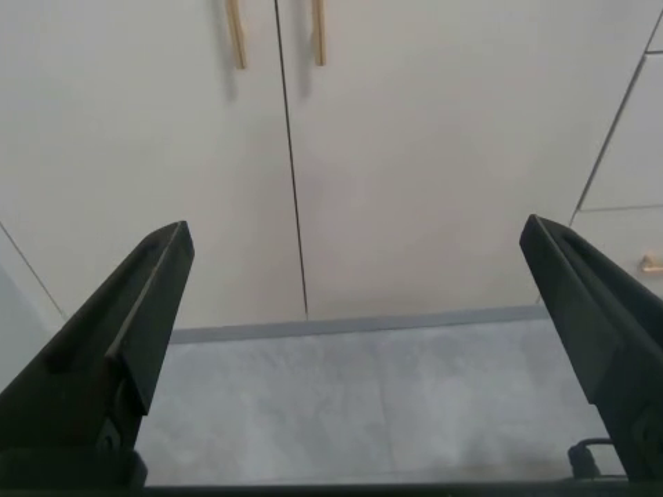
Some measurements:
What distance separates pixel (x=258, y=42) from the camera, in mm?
449 mm
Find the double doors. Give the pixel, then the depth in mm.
(x=439, y=152), 557 mm
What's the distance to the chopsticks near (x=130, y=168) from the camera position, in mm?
chopsticks not visible
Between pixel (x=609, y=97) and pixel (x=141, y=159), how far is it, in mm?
557 mm
